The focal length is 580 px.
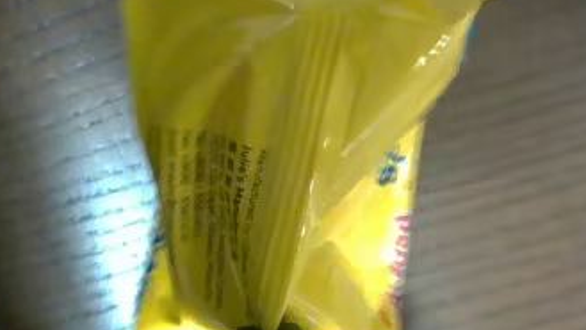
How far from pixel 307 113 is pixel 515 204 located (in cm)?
6.0

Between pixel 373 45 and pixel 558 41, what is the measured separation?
0.150ft

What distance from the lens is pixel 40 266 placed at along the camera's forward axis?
126 mm

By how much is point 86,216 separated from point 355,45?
2.71 inches

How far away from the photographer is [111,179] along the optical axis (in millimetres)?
119

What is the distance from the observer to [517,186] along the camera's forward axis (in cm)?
12.6

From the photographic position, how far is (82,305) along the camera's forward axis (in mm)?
130

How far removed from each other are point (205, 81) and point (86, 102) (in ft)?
0.10

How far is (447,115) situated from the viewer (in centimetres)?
11.9

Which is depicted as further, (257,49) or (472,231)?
(472,231)

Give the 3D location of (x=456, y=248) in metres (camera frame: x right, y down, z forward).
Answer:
(0.036, 0.018, 0.130)

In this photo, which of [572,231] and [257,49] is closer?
[257,49]

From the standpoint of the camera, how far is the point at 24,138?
4.53 inches

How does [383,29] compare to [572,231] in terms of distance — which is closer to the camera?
[383,29]

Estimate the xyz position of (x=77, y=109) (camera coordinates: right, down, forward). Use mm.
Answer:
(-43, -11, 114)

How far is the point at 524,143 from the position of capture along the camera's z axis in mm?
122

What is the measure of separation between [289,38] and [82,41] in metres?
0.04

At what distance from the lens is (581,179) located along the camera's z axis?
12.6 cm

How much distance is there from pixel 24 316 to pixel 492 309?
10.8 cm

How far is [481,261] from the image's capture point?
0.13m

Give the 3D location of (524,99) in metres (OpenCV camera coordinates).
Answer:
(0.047, -0.013, 0.119)
